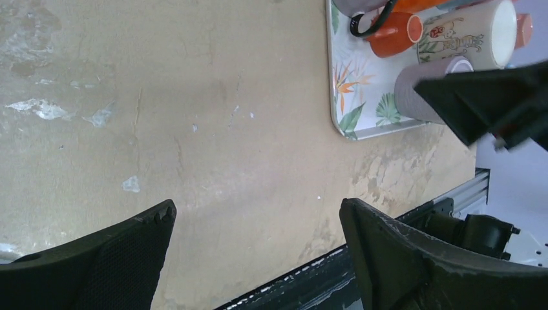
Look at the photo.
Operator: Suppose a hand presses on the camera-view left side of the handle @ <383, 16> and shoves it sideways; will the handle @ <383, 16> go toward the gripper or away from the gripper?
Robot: away from the gripper
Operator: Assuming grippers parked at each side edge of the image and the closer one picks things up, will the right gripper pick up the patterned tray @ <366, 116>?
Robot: yes
